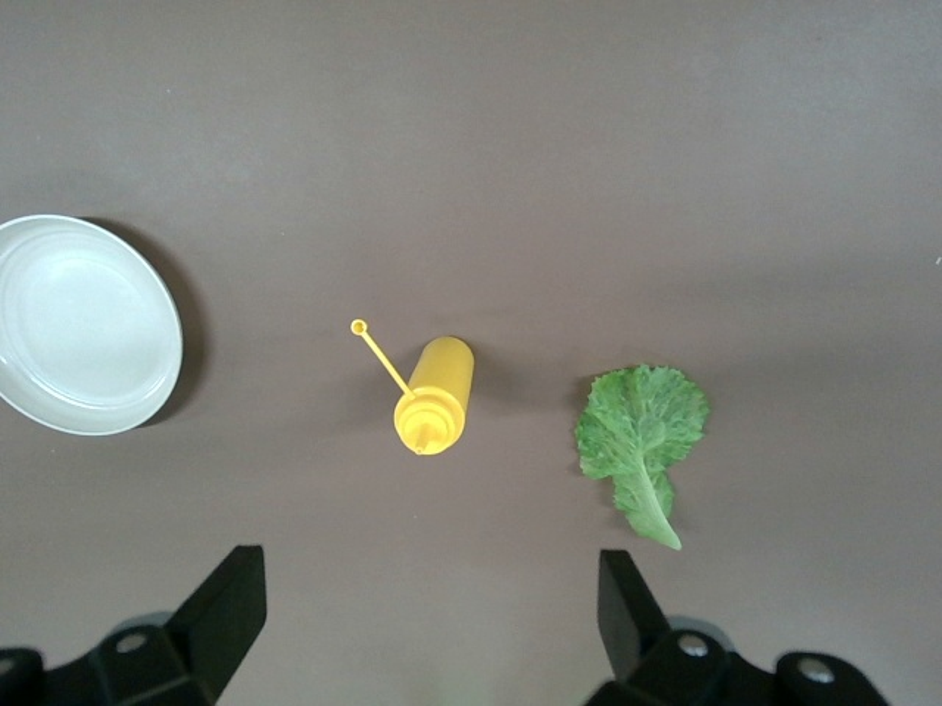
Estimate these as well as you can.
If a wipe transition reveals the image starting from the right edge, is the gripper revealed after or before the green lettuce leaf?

After.

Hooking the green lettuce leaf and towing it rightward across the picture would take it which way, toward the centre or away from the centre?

Away from the centre.

